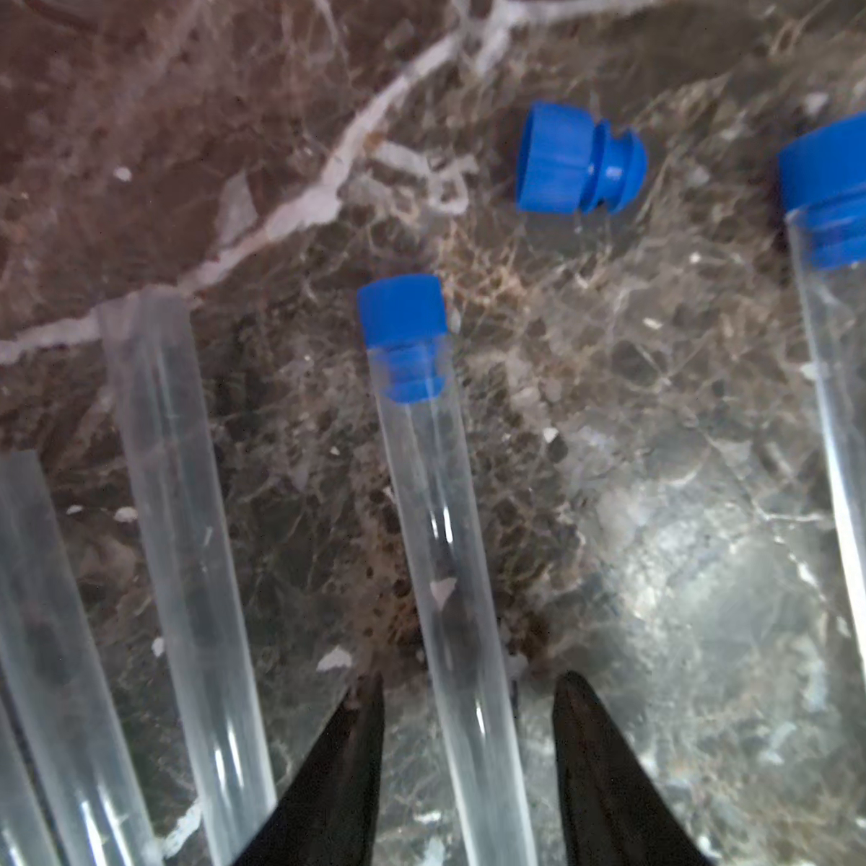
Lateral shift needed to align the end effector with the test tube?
0.003 meters to the left.
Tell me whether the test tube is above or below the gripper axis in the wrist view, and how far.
0.016 meters up.
